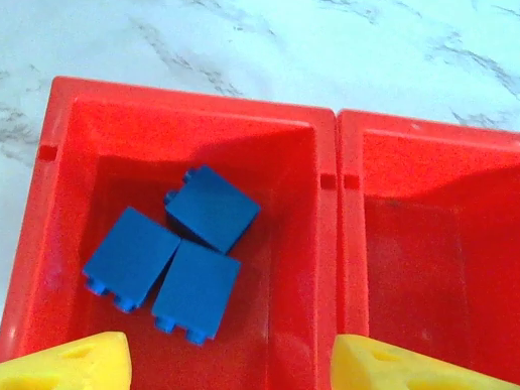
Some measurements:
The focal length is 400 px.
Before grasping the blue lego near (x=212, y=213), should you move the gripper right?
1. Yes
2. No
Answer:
2.
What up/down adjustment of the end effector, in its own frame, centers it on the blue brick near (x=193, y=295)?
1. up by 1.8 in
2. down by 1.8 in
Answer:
2.
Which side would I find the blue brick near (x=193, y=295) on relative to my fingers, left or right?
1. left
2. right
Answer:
1.
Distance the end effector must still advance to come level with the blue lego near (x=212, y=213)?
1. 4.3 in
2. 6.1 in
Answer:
1.
